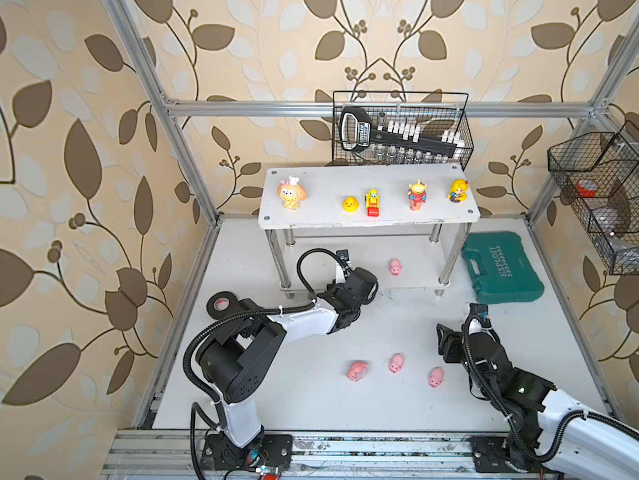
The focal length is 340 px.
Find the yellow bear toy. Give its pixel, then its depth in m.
(458, 193), 0.760 m
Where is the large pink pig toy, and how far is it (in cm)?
(358, 369), 82.8 cm
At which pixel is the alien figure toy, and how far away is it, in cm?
(417, 194), 71.9 cm
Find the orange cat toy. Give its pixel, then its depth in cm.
(291, 193), 72.5 cm
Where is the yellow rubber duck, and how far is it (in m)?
(350, 203), 0.739 m
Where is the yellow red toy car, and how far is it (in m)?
(372, 197), 0.750 m
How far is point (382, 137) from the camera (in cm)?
85.8
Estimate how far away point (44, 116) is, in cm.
59.8
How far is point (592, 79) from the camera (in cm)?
87.8
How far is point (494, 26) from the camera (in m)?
0.79
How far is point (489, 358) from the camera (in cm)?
59.1
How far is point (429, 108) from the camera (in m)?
0.91
